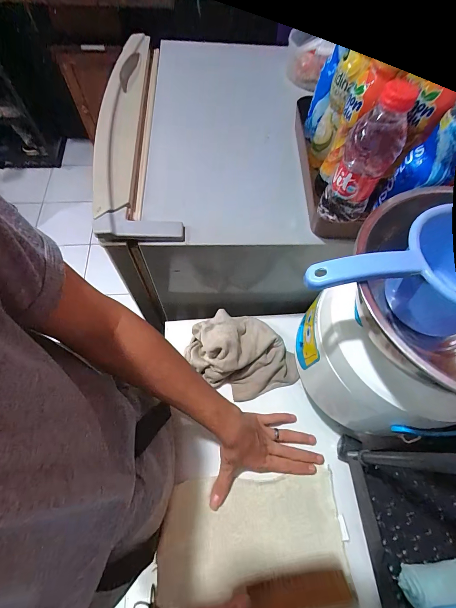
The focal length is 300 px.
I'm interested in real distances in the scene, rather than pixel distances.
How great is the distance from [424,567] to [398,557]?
0.096 ft

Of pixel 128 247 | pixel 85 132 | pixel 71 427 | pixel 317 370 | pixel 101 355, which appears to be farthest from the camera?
pixel 85 132

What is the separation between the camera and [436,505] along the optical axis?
0.408m

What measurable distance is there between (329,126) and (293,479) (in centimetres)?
52.3

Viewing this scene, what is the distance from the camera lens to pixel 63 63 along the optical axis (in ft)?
4.740

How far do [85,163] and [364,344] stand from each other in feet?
6.373

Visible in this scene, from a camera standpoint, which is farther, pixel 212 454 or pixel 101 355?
pixel 212 454

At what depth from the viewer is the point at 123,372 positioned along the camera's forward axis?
1.055 feet

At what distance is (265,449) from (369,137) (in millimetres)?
428

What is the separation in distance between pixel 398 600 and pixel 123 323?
479mm

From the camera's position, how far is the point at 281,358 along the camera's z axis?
51.3cm

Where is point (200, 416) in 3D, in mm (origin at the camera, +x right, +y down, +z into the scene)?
(-33, 139, 366)

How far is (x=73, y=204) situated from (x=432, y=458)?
1.952 m

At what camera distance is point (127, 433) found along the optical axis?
0.318 metres

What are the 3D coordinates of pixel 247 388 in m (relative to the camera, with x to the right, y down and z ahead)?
(0.034, 0.146, 0.505)

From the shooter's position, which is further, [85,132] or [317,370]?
[85,132]

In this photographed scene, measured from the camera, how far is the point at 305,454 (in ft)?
1.508

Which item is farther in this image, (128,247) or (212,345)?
(212,345)

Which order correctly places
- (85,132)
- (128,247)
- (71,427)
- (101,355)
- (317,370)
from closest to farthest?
(71,427)
(101,355)
(128,247)
(317,370)
(85,132)

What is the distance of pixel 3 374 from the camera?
17.5cm

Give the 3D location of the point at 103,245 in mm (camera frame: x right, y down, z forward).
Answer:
(-170, -79, 409)

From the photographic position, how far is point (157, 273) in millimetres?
548

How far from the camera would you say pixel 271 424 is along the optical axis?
1.556ft
